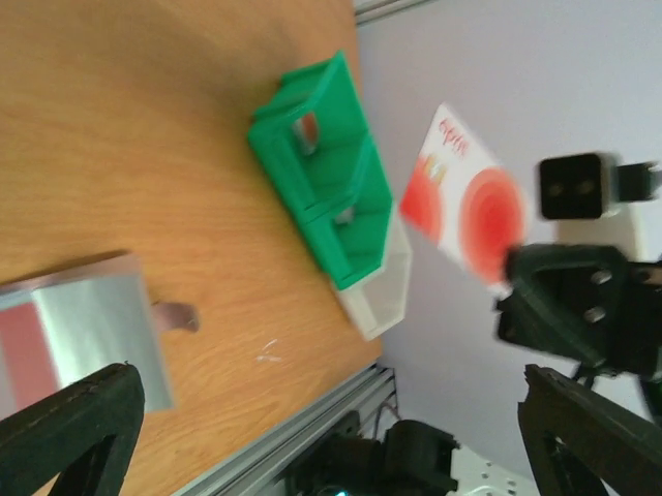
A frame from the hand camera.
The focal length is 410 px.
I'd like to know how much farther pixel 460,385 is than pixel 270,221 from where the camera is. Approximately 11.3 in.
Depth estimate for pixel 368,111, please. Estimated at 32.3 in.
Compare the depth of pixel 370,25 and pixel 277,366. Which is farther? Pixel 370,25 is the more distant one.
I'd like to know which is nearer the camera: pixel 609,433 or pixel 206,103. That would be pixel 609,433.
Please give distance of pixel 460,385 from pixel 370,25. Straight line: 29.0 in.
